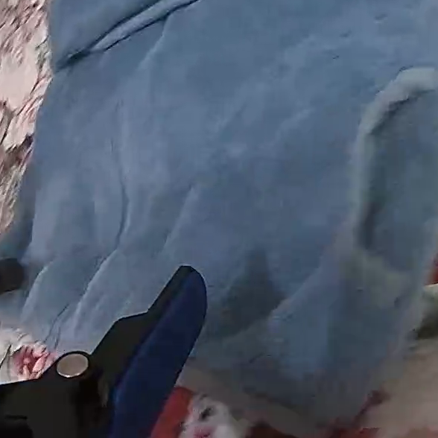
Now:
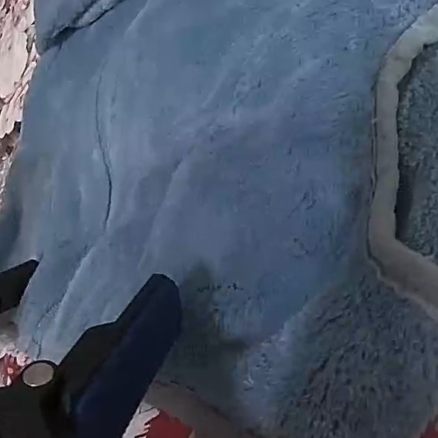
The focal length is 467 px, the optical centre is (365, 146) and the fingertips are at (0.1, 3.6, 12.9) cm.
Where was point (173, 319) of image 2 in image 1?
[200, 307]
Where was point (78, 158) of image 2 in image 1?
[92, 174]
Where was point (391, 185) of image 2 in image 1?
[363, 210]
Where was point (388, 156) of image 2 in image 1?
[362, 188]
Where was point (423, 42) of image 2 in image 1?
[394, 100]
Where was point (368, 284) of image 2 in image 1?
[342, 280]
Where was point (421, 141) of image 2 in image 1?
[387, 178]
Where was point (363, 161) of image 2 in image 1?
[343, 190]
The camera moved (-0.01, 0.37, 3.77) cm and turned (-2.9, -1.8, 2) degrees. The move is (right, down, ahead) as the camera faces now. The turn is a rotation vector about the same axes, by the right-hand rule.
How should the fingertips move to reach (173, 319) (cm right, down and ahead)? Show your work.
In image 1: (200, 307)
Lens distortion: significant, but it mostly cancels in the depth
With the camera's turn undone = (200, 307) rotated by (2.9, 1.8, -2) degrees = (224, 285)
Shift in x = 224 - 173 = 51 px
Pixels from centre = 224 - 365 = -141 px
Depth = (focal length × move right - pixels from centre × move ahead) / shift = (467 × (-0.01) - (-141) × 3.77) / 51 = (-4.67 - (-531.57)) / 51 = 526.9 / 51 = 10.3 cm
Right of the camera ≈ -4.7 cm
Down from the camera ≈ 4.3 cm
Offset = (right, down, depth) - fingertips = (-4.7, 4.3, 10.3) - (0.1, 3.6, 12.9) = (-4.8, 0.7, -2.6) cm
Between the fingers? maybe
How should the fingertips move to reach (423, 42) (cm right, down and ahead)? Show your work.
In image 1: (394, 100)
Lens distortion: small
With the camera's turn undone = (394, 100) rotated by (2.9, 1.8, -2) degrees = (407, 75)
Shift in y = 75 - 42 = 33 px
Pixels from centre = 75 - 146 = -71 px
Depth = (focal length × move down - pixels from centre × move ahead) / shift = (467 × 0.37 - (-71) × 3.77) / 33 = (172.79 - (-267.67)) / 33 = 440.46 / 33 = 13.3 cm
Right of the camera = (x - centre x) × depth / focal length = (423 - 365) × 13.3 / 467 = 1.7 cm
Down from the camera = (y - centre y) × depth / focal length = (42 - 146) × 13.3 / 467 = -3.0 cm
Offset = (right, down, depth) - fingertips = (1.7, -3.0, 13.3) - (0.1, 3.6, 12.9) = (1.6, -6.6, 0.4) cm
Between the fingers? no
